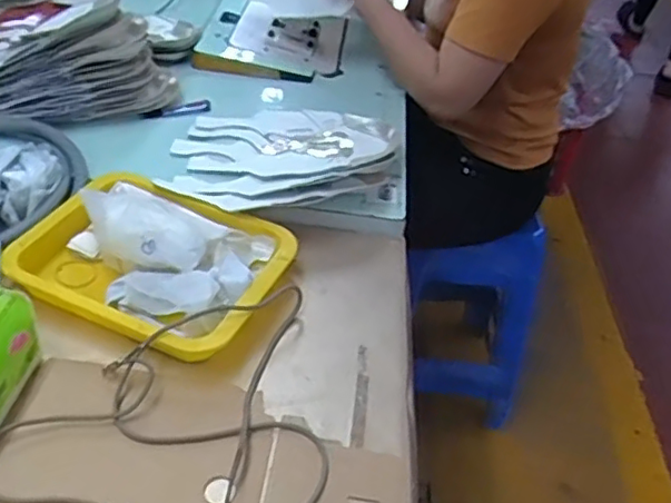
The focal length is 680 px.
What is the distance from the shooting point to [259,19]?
1.104 metres

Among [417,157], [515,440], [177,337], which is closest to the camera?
[177,337]

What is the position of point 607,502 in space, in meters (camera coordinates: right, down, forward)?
(0.542, 0.502, 1.385)

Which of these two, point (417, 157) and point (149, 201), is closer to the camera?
point (149, 201)

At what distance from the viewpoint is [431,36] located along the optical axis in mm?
1056

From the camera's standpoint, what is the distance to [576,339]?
1591mm

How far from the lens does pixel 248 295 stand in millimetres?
678

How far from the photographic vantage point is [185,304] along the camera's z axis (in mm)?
617

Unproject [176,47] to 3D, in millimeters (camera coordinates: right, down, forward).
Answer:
(-238, -305, 1015)

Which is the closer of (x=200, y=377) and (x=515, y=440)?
(x=200, y=377)

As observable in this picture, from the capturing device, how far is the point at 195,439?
57.2cm

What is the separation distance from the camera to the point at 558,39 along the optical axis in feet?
3.193

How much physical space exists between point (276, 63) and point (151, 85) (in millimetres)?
214

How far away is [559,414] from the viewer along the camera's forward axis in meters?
1.457

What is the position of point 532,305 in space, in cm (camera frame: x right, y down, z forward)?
(38.1, 10.5, 133.6)

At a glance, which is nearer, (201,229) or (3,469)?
(3,469)

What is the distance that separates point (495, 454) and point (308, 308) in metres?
0.843

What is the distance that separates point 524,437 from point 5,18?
1.278 metres

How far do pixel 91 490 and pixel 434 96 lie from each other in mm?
706

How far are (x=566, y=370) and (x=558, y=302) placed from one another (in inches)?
6.91

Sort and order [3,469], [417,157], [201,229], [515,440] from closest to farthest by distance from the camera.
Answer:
[3,469] < [201,229] < [417,157] < [515,440]

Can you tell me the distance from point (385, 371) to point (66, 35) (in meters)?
0.558

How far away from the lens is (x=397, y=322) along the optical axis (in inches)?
28.00
